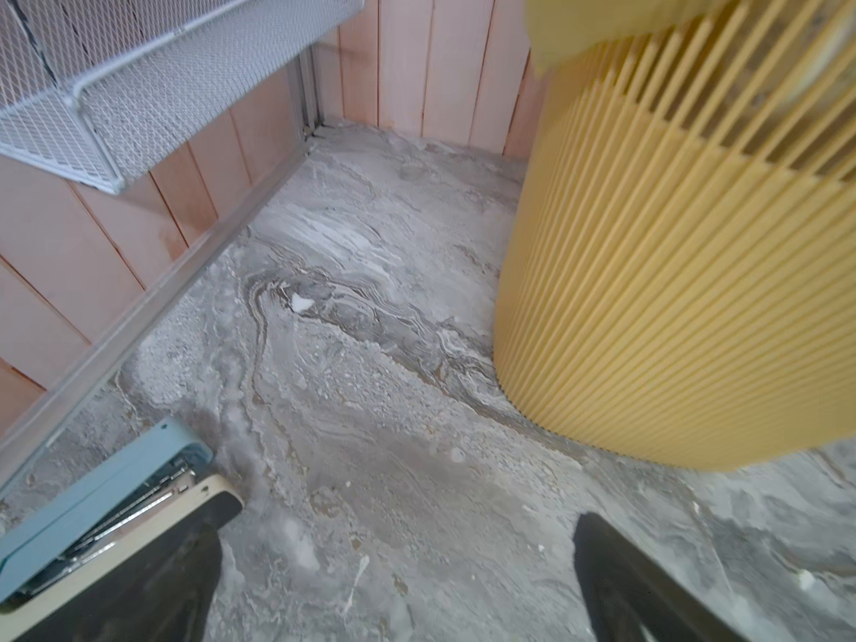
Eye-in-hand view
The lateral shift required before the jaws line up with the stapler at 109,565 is 0.141 meters to the left.
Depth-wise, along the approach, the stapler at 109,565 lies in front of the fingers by 0.051 meters.
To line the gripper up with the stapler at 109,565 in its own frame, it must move 0.089 meters down.
